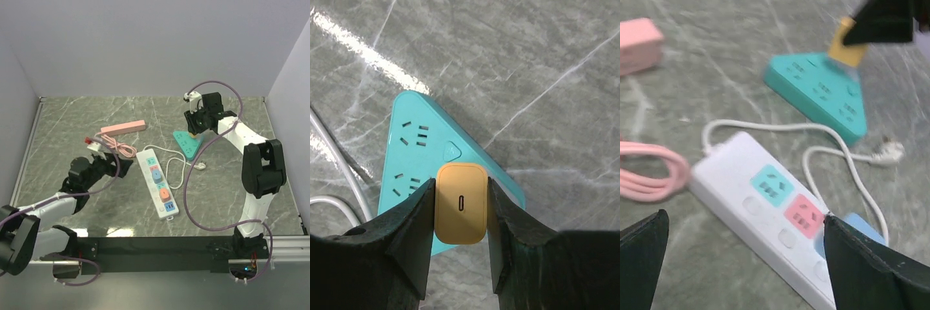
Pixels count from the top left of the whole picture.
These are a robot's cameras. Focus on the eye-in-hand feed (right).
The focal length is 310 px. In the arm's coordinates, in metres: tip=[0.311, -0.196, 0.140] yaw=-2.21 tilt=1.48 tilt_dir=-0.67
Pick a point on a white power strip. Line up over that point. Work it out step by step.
White power strip: pixel (775, 214)
Going straight down, the gripper lands at: (689, 287)
Gap right in the image ≈ 0.062 m
Gap up in the image ≈ 0.065 m
Image right, in the arm's axes = (cos(yaw), sin(yaw)) = (cos(-2.21), sin(-2.21)) = (-0.597, -0.803)
Image up, in the arm's axes = (-sin(yaw), cos(yaw)) = (0.803, -0.597)
Move = gap right × image right + gap up × image up = 0.062 × (-0.597, -0.803) + 0.065 × (0.803, -0.597) = (0.015, -0.089) m
Target = tip + move = (0.311, -0.196) + (0.015, -0.089) = (0.326, -0.285) m
Length of the move = √(0.015² + (-0.089)²) = 0.090 m
Lined up to begin with (within 0.02 m)? 0.090 ≥ 0.02, so no
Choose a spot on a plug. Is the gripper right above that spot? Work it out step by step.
Plug: pixel (847, 55)
Going straight down, the gripper lands at: (689, 287)
Gap right in the image ≈ 0.138 m
Gap up in the image ≈ 0.275 m
Image right, in the arm's axes = (cos(yaw), sin(yaw)) = (cos(-2.21), sin(-2.21)) = (-0.597, -0.803)
Image up, in the arm's axes = (-sin(yaw), cos(yaw)) = (0.803, -0.597)
Move = gap right × image right + gap up × image up = 0.138 × (-0.597, -0.803) + 0.275 × (0.803, -0.597) = (0.138, -0.275) m
Target = tip + move = (0.311, -0.196) + (0.138, -0.275) = (0.449, -0.471) m
Length of the move = √(0.138² + (-0.275)²) = 0.308 m
Lined up (within 0.02 m)? 0.308 ≥ 0.02, so no
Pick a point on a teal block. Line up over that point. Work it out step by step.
Teal block: pixel (822, 90)
Going straight down, the gripper lands at: (689, 287)
Gap right in the image ≈ 0.126 m
Gap up in the image ≈ 0.251 m
Image right, in the arm's axes = (cos(yaw), sin(yaw)) = (cos(-2.21), sin(-2.21)) = (-0.597, -0.803)
Image up, in the arm's axes = (-sin(yaw), cos(yaw)) = (0.803, -0.597)
Move = gap right × image right + gap up × image up = 0.126 × (-0.597, -0.803) + 0.251 × (0.803, -0.597) = (0.126, -0.251) m
Target = tip + move = (0.311, -0.196) + (0.126, -0.251) = (0.437, -0.447) m
Length of the move = √(0.126² + (-0.251)²) = 0.281 m
Lined up to begin with (within 0.02 m)? 0.281 ≥ 0.02, so no
